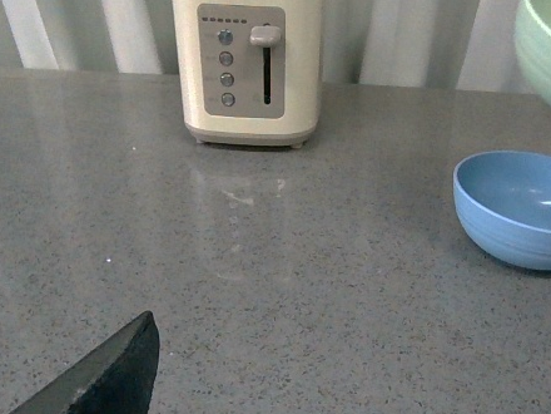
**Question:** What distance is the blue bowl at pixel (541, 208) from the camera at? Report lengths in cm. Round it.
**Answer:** The distance between the lens and the blue bowl at pixel (541, 208) is 42 cm.

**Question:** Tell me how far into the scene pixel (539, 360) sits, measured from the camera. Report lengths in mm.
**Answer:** The distance from the camera to pixel (539, 360) is 299 mm.

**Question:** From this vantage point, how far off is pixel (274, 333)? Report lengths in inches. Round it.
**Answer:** From the viewpoint of this photo, pixel (274, 333) is 13 in away.

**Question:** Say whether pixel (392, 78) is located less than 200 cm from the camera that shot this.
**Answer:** yes

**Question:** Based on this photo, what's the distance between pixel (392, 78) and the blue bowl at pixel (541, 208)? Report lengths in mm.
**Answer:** Measured in 3D, the distance from pixel (392, 78) to the blue bowl at pixel (541, 208) is 421 mm.

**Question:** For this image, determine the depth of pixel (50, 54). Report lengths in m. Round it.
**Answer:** In camera coordinates, pixel (50, 54) has a depth of 0.82 m.

